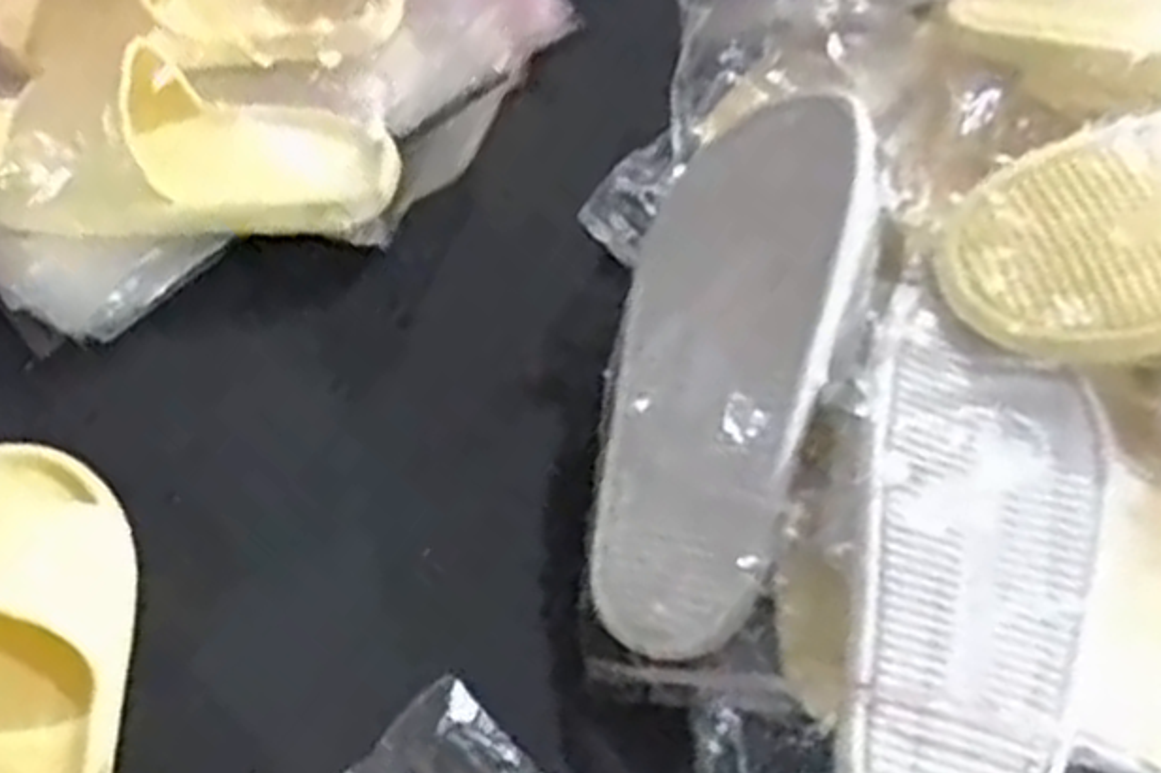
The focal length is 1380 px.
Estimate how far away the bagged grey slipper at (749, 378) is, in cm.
65.7
